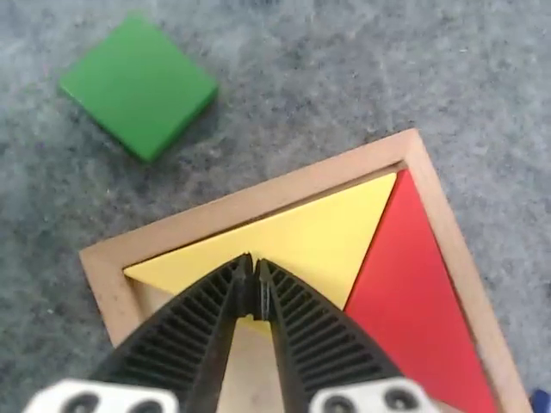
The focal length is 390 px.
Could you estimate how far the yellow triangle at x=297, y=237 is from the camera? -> Depth: 14.7 centimeters.
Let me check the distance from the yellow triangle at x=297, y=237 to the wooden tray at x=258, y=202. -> About 2.0 centimeters apart.
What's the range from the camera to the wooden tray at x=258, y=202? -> 14.6 centimeters from the camera.
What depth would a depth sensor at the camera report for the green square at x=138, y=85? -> Roughly 13.4 centimeters.
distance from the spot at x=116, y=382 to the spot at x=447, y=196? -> roughly 14.0 centimeters
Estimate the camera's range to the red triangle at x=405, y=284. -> 15.4 centimeters.
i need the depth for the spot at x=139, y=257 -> 13.5 centimeters or so.
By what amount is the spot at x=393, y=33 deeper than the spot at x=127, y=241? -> 3.1 centimeters farther.
